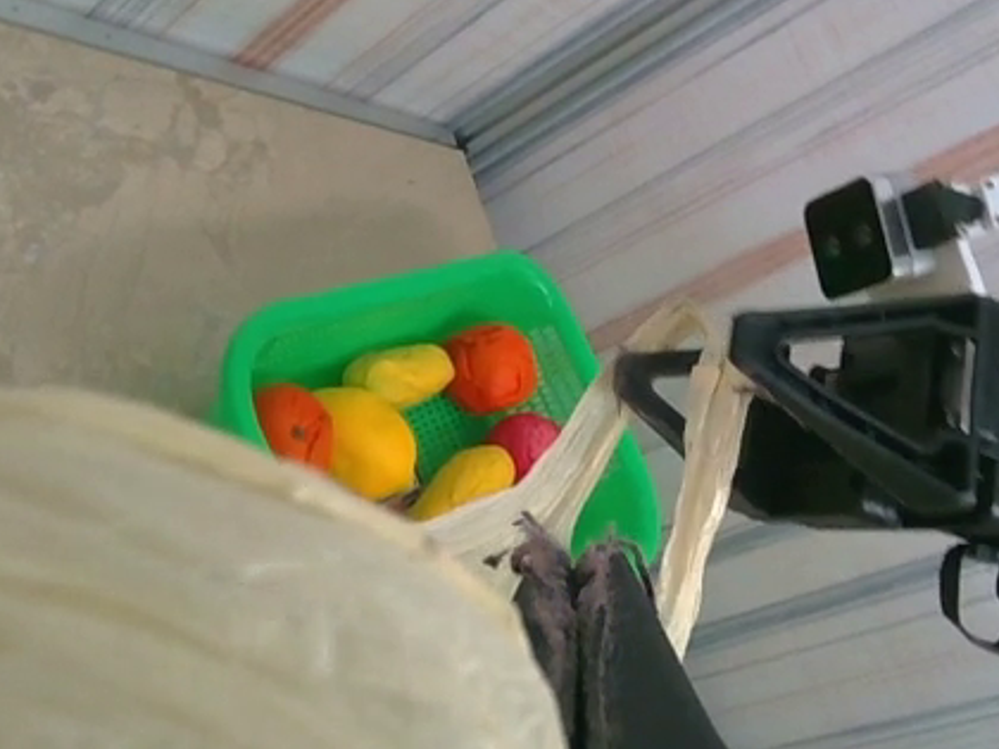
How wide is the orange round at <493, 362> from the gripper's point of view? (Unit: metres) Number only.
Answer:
0.064
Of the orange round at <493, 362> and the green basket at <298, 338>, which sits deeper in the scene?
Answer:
orange round
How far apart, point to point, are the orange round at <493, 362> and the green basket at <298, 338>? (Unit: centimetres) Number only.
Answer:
20.5
